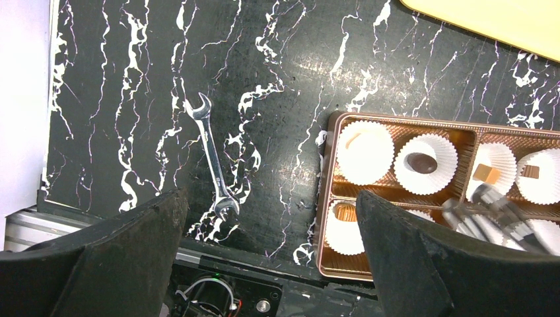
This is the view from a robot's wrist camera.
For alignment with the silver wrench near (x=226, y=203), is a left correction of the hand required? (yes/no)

Yes

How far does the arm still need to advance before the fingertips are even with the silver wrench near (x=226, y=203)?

0.126 metres

